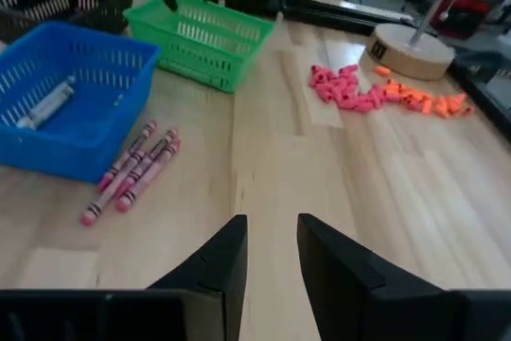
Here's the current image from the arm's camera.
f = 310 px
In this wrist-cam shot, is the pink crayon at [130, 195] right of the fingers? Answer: no
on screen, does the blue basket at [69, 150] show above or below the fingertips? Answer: The blue basket at [69, 150] appears above the fingertips in the picture.
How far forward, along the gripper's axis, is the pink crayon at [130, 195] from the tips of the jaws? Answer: 12.3 cm forward.
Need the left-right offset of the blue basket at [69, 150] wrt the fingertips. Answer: Around 13.7 cm to the left.
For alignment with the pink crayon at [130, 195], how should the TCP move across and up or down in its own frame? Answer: You'd move 10.3 cm to the left and 4.6 cm down.
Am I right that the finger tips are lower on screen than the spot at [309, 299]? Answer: No.
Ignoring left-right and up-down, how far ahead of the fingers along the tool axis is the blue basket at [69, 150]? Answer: About 11.2 cm, forward only.
